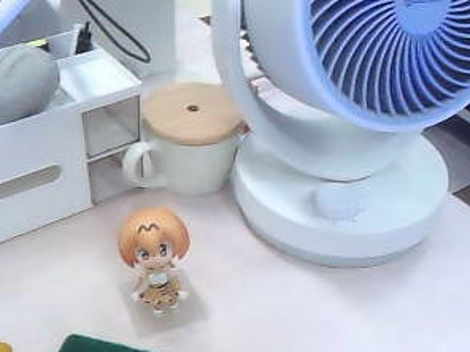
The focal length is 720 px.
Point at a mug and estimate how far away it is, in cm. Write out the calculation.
Location: (183, 157)
Edge pixels: (172, 191), (194, 84)
Span in pixels = √((194 − 172)² + (191 − 84)²) = 109 px
Actual span ≈ 11.3 cm
Depth = focal length × actual span ÷ span in pixels = 720 × 11.3 ÷ 109 = 74.6 cm
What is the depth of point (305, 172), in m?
0.666
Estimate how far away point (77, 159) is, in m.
0.668
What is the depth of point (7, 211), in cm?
65.8
